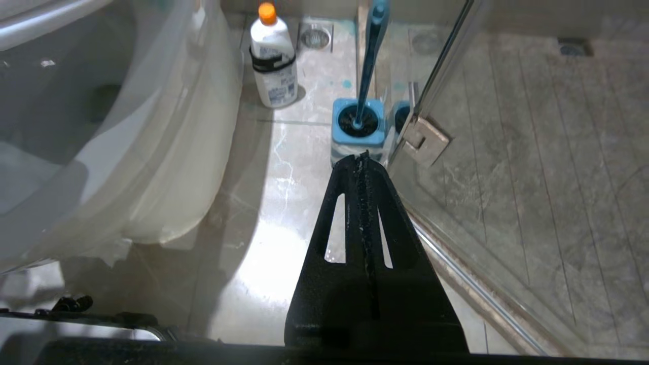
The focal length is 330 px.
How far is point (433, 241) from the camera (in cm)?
55.0
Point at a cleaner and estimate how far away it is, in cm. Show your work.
Position in the image: (271, 47)
Edges: (252, 58), (294, 51)
Span in the image = sqrt((294 - 252)^2 + (58 - 51)^2) = 43 px
Actual span ≈ 8.2 cm
Distance from the camera = focal length * actual span / span in the image = 330 * 8.2 / 43 = 62.9 cm
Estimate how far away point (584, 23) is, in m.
0.245
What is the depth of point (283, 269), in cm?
58.6
